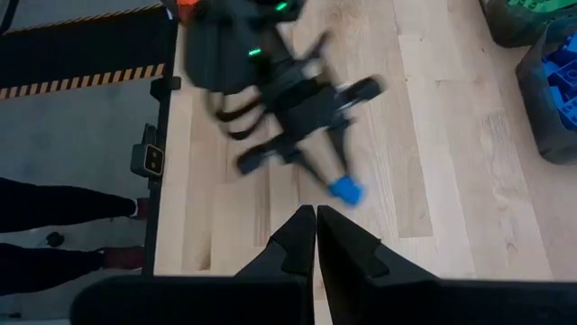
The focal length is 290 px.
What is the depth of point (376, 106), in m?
0.483
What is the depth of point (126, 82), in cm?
162.3
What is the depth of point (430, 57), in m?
0.498
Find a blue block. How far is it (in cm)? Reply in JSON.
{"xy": [344, 190], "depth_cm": 32.8}
